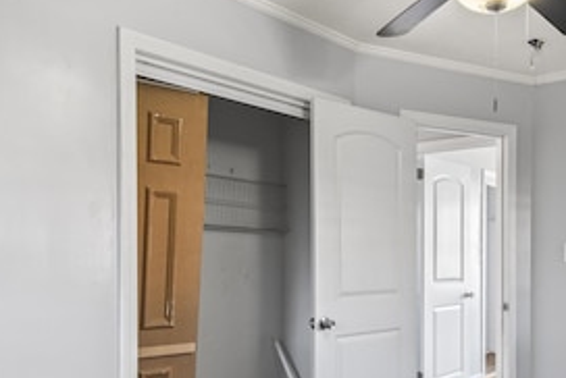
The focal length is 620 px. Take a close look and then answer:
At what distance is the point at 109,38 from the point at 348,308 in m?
1.63

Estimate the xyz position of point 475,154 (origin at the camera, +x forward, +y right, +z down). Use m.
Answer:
(5.71, 1.82, -0.32)

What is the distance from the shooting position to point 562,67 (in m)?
3.81

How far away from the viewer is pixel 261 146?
404 cm

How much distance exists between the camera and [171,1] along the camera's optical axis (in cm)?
273

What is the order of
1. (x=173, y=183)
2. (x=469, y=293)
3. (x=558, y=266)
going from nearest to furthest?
(x=173, y=183), (x=558, y=266), (x=469, y=293)

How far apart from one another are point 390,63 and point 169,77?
4.75 feet

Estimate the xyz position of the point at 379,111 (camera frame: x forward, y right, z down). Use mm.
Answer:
(3555, 562, -430)

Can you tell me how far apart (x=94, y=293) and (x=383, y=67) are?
2.10m

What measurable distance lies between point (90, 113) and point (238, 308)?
1.73m

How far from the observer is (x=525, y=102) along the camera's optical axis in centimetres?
400

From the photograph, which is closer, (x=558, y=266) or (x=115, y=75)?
(x=115, y=75)

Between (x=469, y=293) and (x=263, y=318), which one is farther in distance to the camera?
(x=469, y=293)

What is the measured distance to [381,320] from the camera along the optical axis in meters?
3.27

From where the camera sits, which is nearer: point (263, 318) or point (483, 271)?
point (263, 318)

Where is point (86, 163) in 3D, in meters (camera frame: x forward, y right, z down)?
(2.38, -0.68, -0.07)

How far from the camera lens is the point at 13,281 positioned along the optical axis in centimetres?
216

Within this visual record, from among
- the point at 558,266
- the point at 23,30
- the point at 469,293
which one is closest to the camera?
the point at 23,30

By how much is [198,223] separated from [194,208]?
7cm

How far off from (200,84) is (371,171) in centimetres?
101

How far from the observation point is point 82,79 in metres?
2.41

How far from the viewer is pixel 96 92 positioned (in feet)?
8.00

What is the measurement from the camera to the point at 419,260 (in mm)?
4832
